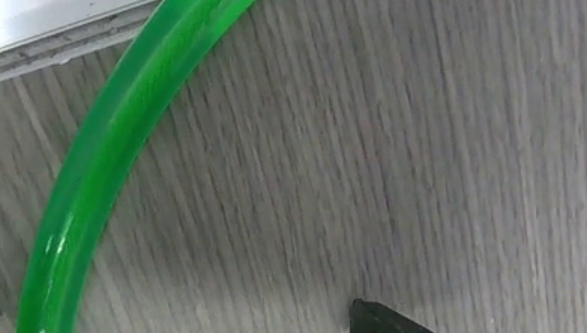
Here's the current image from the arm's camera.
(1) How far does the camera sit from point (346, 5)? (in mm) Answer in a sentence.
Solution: The estimated depth of point (346, 5) from the camera is 135 mm.
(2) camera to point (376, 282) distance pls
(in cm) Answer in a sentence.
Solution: The estimated depth of point (376, 282) from the camera is 15.3 cm.
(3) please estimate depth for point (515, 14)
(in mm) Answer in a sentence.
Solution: The distance from the camera to point (515, 14) is 141 mm.
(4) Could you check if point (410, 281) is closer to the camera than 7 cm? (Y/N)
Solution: N
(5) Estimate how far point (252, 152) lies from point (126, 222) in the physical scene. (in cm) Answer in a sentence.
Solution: A straight line from point (126, 222) to point (252, 152) would be 3.2 cm long.
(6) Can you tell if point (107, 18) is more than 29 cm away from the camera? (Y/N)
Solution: N
